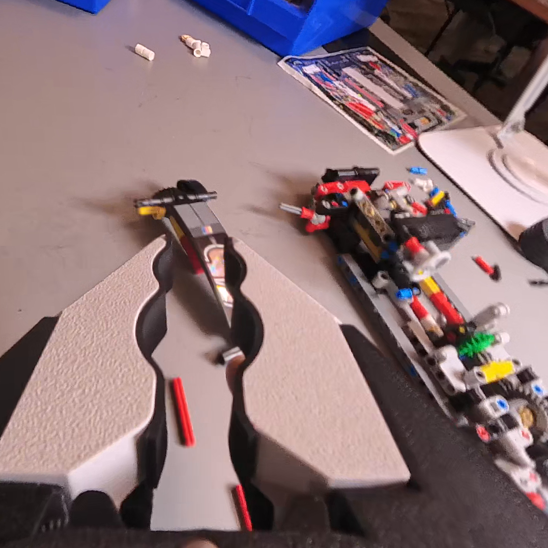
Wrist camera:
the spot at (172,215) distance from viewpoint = 0.224 metres.
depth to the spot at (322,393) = 0.079 metres.
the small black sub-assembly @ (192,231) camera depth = 0.219 metres.
